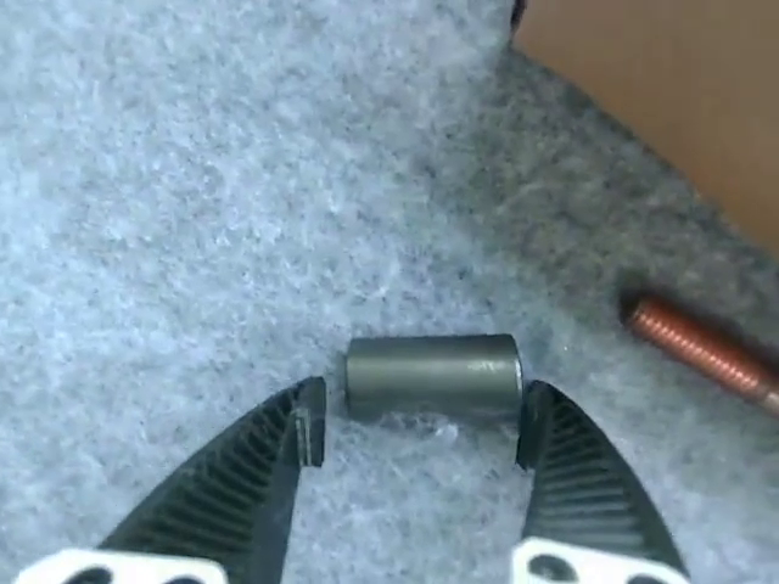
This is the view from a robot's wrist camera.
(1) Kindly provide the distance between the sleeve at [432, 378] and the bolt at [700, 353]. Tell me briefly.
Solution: 52mm or so.
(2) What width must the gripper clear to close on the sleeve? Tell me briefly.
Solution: roughly 15mm
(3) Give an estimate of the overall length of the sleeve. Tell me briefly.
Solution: 36mm, roughly.
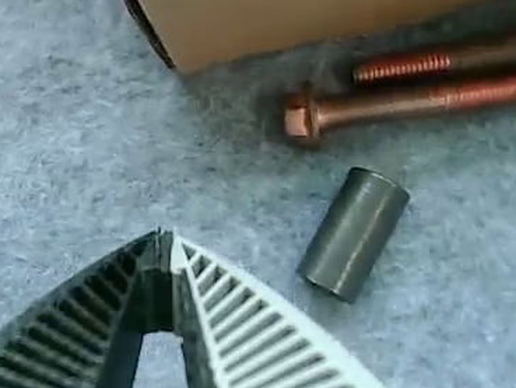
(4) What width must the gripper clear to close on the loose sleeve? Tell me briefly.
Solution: roughly 17mm
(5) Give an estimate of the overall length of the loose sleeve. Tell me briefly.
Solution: 34mm, roughly.
